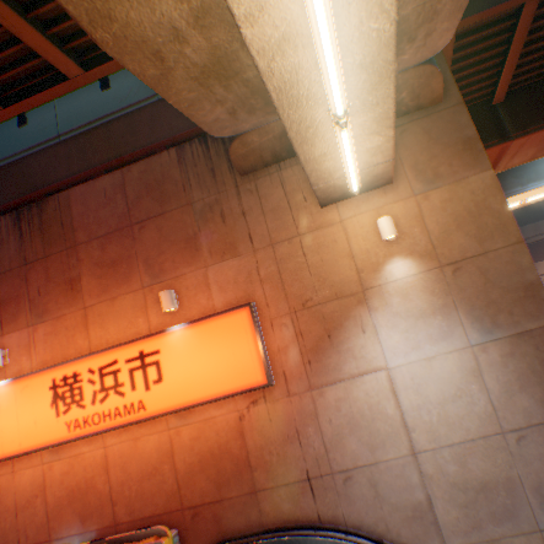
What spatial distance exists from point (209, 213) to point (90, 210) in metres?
3.06

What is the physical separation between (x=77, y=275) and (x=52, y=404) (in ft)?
9.30

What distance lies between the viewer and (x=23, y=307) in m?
9.63

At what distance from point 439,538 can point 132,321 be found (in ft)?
23.4

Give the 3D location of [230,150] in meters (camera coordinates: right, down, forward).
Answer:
(-0.81, -2.43, 8.01)

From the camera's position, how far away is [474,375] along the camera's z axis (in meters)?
6.60

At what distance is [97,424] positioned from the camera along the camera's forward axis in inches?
325

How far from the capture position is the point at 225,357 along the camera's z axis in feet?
25.5

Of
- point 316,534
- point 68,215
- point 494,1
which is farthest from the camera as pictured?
point 68,215

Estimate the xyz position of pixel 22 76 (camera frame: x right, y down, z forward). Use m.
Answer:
(-4.52, -3.55, 7.59)

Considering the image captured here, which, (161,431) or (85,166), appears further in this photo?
(85,166)

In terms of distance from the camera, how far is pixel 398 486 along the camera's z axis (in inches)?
260

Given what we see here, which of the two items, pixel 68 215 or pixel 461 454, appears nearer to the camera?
pixel 461 454

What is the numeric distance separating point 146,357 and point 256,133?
503 centimetres

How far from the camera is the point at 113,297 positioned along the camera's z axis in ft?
29.5

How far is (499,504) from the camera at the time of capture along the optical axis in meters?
6.12

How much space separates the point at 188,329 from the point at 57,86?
507 cm

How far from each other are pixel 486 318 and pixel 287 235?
4070mm

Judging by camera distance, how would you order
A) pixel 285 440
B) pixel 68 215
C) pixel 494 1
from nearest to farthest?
1. pixel 285 440
2. pixel 494 1
3. pixel 68 215

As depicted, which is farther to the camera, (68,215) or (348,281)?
(68,215)

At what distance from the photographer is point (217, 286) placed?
27.3 ft

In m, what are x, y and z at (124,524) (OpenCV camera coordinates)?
(-2.87, 4.99, 7.88)

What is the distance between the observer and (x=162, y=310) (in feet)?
28.2
